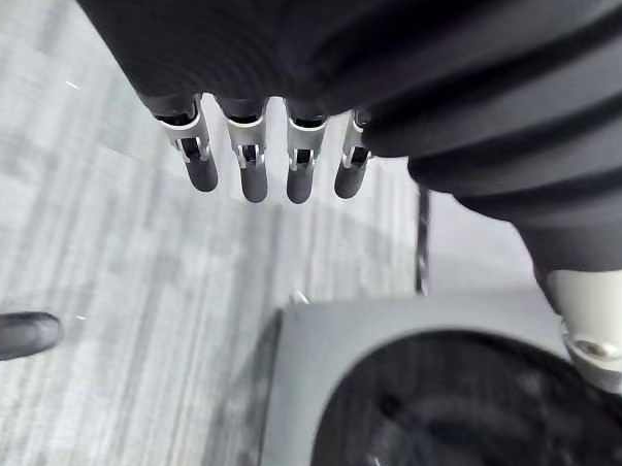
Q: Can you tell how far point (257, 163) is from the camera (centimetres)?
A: Looks like 16.7 cm.
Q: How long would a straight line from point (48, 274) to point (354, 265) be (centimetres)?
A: Somewhere around 69.7 cm.
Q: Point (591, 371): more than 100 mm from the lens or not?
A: yes
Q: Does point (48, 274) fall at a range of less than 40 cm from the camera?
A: no
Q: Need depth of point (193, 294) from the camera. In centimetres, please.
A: Around 63.5 cm.
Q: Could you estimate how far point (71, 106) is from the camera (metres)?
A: Its depth is about 0.580 m.
